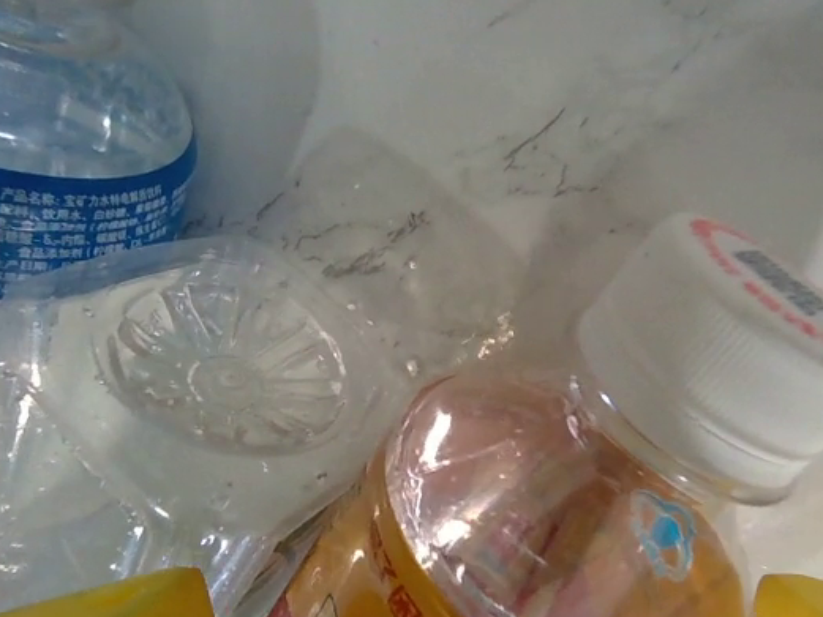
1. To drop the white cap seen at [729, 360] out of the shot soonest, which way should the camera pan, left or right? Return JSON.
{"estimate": "left"}
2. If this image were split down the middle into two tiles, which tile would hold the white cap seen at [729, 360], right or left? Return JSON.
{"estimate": "right"}
